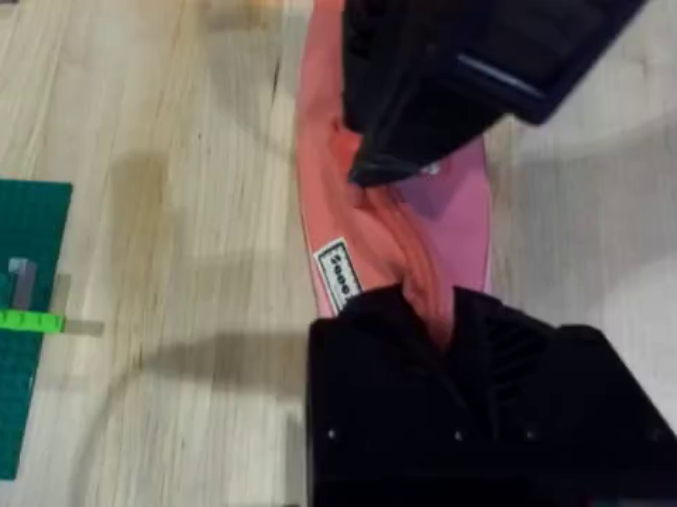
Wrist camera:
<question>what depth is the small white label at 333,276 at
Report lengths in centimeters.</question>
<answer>20.8</answer>
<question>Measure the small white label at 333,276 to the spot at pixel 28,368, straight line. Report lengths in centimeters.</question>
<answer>17.7</answer>
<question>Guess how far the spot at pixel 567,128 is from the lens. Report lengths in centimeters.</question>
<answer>30.0</answer>
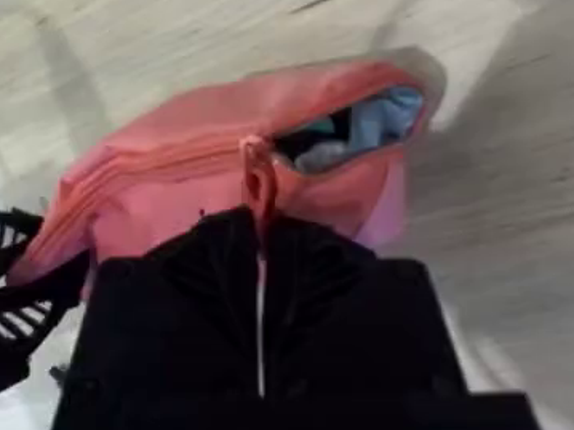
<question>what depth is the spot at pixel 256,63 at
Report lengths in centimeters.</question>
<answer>30.1</answer>
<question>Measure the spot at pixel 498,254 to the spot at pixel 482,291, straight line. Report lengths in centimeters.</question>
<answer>2.0</answer>
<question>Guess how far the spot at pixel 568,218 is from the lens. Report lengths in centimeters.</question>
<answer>26.8</answer>
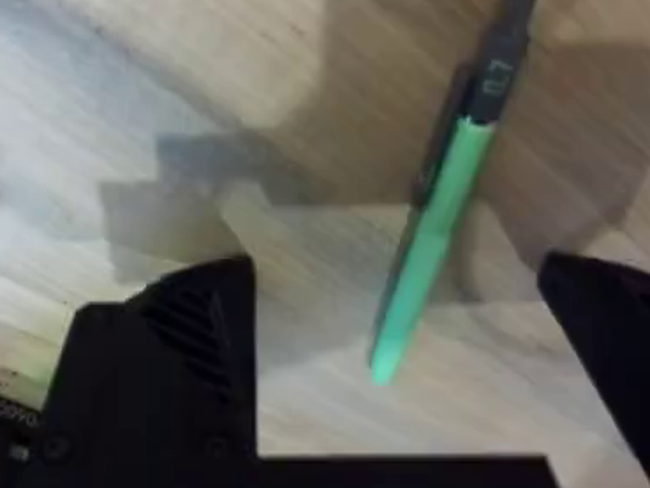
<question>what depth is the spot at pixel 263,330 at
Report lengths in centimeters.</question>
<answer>22.8</answer>
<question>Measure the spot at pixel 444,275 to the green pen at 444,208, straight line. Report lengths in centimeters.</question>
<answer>3.5</answer>
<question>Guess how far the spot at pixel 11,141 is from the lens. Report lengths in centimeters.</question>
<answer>16.7</answer>
